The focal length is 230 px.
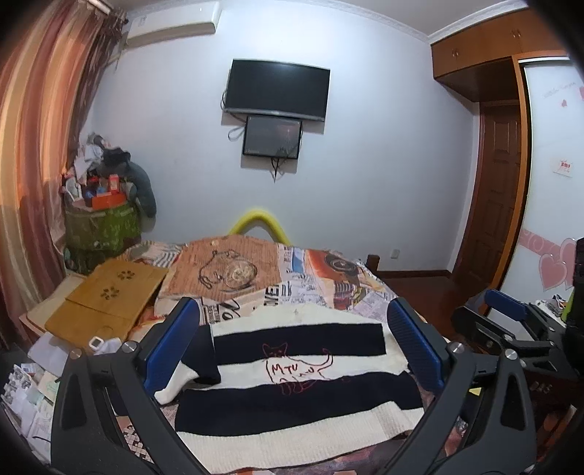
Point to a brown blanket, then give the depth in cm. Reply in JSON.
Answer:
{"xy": [226, 267], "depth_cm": 82.9}

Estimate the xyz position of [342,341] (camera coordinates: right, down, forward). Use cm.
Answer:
(11.1, 23.9, 46.2)

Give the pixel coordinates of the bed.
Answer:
(329, 278)

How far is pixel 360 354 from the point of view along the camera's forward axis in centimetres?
43.6

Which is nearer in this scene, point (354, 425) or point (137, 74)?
point (354, 425)

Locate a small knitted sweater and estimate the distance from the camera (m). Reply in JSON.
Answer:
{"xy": [292, 369], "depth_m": 0.373}

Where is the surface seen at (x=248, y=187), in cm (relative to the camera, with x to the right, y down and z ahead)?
(-33.3, -36.1, 162.9)

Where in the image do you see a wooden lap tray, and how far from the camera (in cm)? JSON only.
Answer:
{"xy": [110, 296], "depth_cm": 56.3}

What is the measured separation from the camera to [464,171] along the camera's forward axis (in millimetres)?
1812

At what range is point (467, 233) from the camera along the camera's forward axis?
1.894 m

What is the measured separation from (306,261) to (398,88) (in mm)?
1721

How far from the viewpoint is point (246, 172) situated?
159.4 centimetres

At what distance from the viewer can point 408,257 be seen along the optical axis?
2.016 metres

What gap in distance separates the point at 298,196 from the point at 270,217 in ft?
0.887

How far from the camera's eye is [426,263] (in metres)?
2.085

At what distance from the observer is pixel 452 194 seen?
187.0 centimetres

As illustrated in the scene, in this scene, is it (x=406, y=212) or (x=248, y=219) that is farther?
(x=406, y=212)

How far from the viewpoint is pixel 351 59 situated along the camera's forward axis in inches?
54.03

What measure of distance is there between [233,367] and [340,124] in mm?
1693

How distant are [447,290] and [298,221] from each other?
5.548 feet

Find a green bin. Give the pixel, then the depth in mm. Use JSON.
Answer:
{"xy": [102, 227], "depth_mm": 1112}
